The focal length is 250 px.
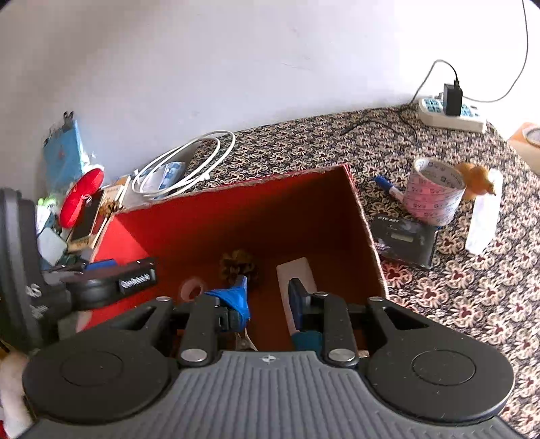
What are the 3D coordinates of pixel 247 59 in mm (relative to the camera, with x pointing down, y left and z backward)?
(-377, 50, -502)

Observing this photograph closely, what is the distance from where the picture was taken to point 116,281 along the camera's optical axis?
0.486ft

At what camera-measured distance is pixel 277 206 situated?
27.6cm

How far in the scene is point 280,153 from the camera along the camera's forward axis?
51.1 cm

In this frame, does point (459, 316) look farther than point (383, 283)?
Yes

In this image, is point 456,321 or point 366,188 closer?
point 456,321

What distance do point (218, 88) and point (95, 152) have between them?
48.7 cm

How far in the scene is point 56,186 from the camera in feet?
2.110

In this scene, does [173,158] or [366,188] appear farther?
[173,158]

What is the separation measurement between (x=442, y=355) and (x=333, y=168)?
0.208 metres

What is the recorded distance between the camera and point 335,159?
1.485ft

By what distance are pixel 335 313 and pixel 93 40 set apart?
801 mm

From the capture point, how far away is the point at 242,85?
55.3 cm

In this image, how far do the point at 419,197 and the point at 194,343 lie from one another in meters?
0.314

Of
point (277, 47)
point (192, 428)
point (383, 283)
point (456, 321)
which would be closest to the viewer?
point (192, 428)

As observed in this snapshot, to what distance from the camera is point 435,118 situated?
43.2 cm

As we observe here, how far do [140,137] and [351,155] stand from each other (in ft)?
1.954

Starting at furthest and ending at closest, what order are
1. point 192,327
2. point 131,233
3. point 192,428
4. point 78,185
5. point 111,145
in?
point 111,145, point 78,185, point 131,233, point 192,327, point 192,428

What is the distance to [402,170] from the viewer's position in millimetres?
388

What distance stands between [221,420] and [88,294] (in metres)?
0.146

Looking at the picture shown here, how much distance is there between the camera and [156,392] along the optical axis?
0.040 meters

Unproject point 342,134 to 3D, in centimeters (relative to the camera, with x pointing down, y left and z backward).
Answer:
(-18.4, -15.7, -50.4)

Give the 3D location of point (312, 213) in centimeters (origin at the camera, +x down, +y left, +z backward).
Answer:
(-0.7, -4.9, -28.2)
